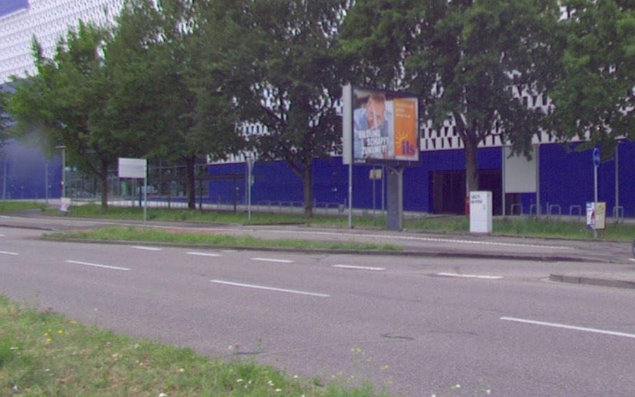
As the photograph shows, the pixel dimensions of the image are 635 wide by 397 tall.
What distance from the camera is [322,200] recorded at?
2300 inches

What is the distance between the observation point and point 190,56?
41.6 meters

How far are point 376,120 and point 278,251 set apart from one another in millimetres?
8001

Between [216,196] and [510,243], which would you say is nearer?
[510,243]

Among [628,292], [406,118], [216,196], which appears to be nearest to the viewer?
[628,292]

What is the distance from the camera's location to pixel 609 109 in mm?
29059

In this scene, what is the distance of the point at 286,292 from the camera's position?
11.0 meters

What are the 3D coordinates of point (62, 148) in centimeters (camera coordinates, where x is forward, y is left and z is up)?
(5716, 1881, 368)

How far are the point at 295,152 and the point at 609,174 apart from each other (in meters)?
18.9

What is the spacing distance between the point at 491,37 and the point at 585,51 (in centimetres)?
376

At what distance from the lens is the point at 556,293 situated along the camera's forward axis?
972cm

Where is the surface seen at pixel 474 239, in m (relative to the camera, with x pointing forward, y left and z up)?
(22.96, -5.21, -1.34)

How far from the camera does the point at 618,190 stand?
40.0 meters

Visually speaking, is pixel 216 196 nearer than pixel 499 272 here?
No

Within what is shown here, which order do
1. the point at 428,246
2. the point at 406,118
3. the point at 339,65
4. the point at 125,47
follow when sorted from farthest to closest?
the point at 125,47 > the point at 339,65 > the point at 406,118 > the point at 428,246

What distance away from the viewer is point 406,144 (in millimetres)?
27657

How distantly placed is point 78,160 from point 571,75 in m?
42.8

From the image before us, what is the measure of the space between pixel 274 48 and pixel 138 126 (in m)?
14.7

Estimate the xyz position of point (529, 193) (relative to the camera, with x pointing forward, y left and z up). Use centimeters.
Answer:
(3680, -1144, 22)

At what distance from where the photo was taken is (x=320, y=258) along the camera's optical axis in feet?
60.2

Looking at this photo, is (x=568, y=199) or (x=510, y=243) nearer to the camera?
(x=510, y=243)

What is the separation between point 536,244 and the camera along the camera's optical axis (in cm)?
2143

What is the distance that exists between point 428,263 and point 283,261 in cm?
344
